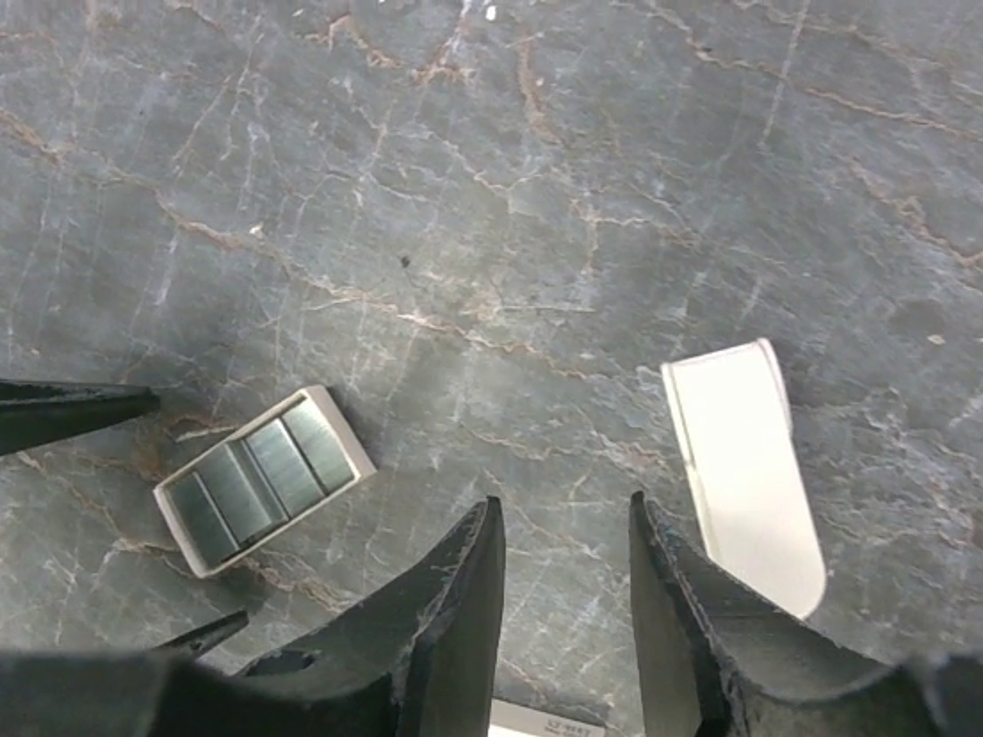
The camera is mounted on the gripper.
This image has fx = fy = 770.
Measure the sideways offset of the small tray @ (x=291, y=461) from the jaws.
Left by 8.0 centimetres
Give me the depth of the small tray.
Around 22.1 centimetres
